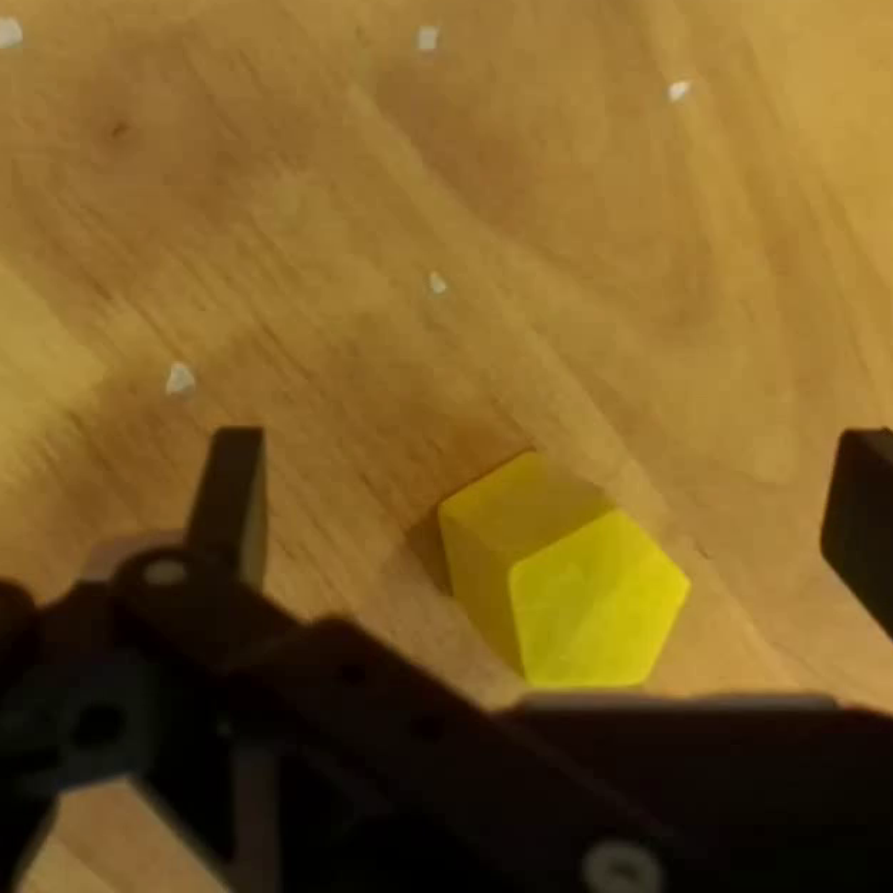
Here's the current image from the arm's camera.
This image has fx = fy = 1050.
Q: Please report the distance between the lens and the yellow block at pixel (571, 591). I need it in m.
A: Approximately 0.206 m.
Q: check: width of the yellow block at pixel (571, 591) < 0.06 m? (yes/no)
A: Yes
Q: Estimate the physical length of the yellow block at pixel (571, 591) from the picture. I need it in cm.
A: Maybe 5.4 cm.
